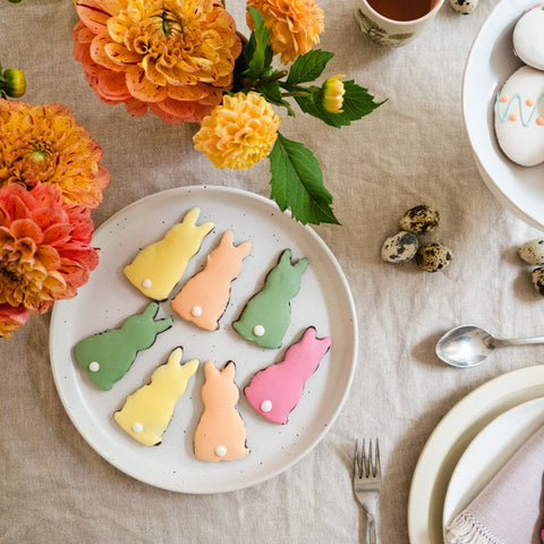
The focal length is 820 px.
### Does the camera see the surface at (210, 141) from a shorter distance than the yellow bunny cookie at (168, 257)?
Yes

### how far away is the white dinner plate at (204, 345) from the yellow bunny cookie at (168, 257)
8.2 centimeters

### Tell me how far into the scene the bunny-shaped cookie at (220, 417) sits, measured from the camera.
69.6 centimeters

